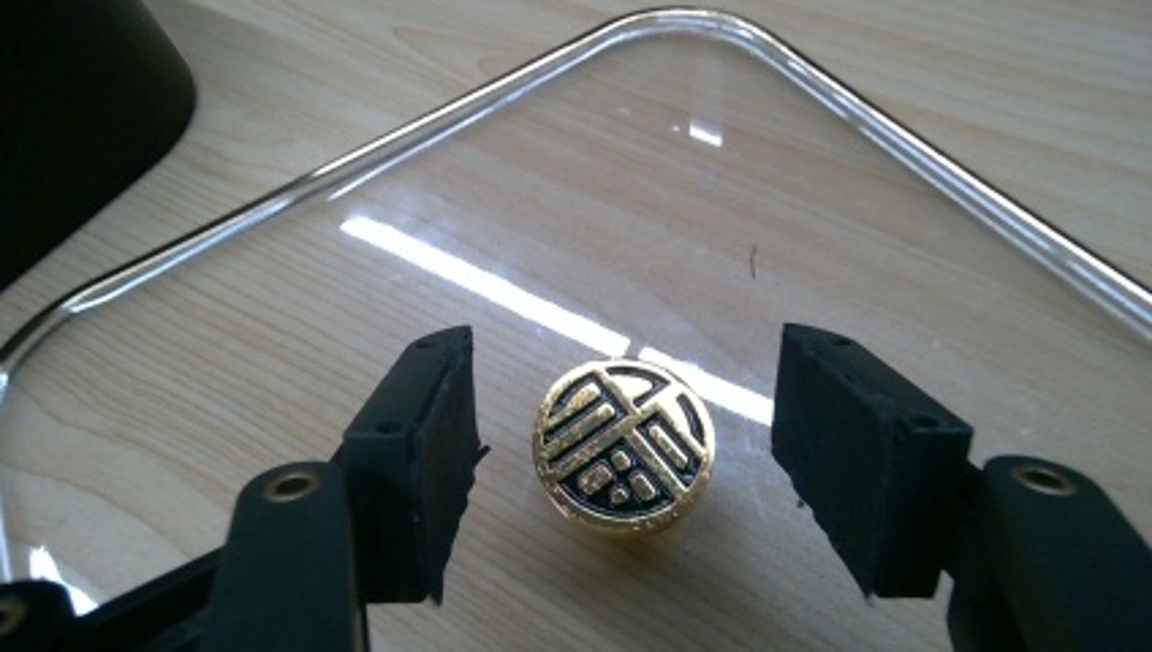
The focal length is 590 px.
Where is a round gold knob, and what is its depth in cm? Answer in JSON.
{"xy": [620, 438], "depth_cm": 9.0}
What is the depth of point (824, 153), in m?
0.176
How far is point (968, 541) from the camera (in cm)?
6.6
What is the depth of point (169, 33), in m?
0.221
